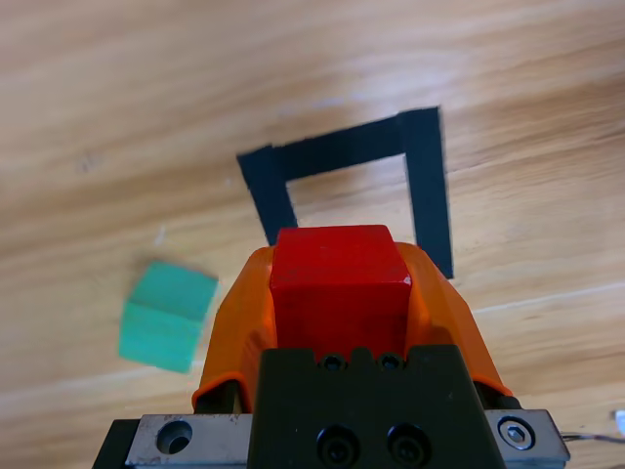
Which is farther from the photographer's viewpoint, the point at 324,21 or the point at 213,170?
the point at 213,170

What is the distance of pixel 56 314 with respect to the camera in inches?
9.72

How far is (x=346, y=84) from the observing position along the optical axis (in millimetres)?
179

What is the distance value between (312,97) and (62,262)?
17.6cm

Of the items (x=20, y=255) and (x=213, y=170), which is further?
(x=20, y=255)

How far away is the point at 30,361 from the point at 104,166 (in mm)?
168

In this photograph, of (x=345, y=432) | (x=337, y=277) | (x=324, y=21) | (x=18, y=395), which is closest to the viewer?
(x=345, y=432)

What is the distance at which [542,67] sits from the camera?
6.85 inches

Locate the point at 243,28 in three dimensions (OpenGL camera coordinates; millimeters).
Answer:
(-30, 92, -168)

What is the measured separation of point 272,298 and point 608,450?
1.167ft

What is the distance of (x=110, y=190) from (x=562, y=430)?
0.363 meters

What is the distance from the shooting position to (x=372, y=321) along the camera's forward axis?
11.4 centimetres

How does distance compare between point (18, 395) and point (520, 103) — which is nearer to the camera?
point (520, 103)

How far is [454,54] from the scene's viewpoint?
6.77 inches

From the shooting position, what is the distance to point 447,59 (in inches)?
6.80

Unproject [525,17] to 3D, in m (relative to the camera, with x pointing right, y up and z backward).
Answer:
(0.093, 0.095, -0.164)

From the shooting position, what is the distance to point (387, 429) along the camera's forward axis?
64 mm

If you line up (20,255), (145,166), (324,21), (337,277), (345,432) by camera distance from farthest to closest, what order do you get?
(20,255), (145,166), (324,21), (337,277), (345,432)

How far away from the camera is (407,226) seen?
21.4 cm

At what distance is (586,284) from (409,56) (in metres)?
0.176

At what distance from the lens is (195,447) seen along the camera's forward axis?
7.3cm

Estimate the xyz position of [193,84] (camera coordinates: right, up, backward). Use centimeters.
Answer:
(-5.5, 7.2, -17.9)

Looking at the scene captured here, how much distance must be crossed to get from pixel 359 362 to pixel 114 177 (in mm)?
178
